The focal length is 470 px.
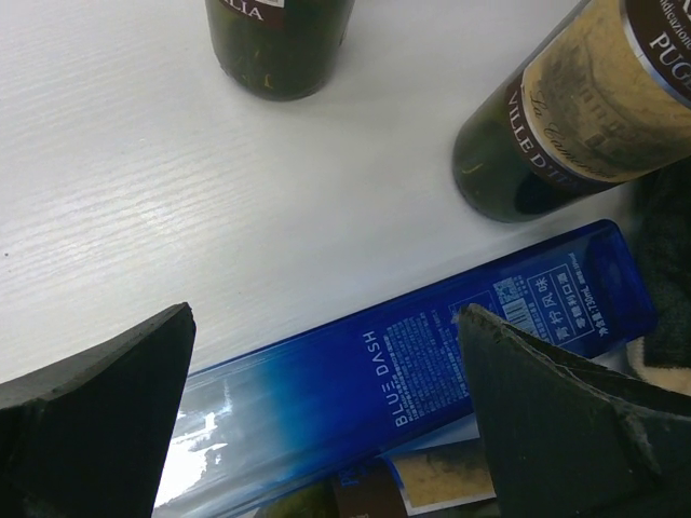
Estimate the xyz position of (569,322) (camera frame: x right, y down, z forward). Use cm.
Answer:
(10.4, 2.9, 22.0)

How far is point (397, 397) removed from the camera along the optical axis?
7.86 inches

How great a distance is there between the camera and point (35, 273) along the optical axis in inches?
9.29

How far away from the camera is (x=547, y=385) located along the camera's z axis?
0.296ft

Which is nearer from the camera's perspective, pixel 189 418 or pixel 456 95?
pixel 189 418

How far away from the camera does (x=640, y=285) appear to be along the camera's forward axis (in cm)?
23.3

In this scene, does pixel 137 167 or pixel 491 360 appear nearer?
pixel 491 360

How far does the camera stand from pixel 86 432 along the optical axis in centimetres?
8.2

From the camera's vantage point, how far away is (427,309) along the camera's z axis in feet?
0.686

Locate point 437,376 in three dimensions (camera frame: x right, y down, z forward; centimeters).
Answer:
(4.0, 5.1, 20.4)

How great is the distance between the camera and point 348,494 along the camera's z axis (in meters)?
0.192

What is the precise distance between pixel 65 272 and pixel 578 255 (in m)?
0.259

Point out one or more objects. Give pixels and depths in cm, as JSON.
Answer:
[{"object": "blue bottle", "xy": [435, 367], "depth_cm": 20.5}]

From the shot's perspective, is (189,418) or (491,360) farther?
(189,418)

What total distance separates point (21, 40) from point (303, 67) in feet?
0.536

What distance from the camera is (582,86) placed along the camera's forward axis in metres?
0.170

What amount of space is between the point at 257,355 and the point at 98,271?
10.8 cm

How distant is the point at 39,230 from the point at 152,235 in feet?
0.191
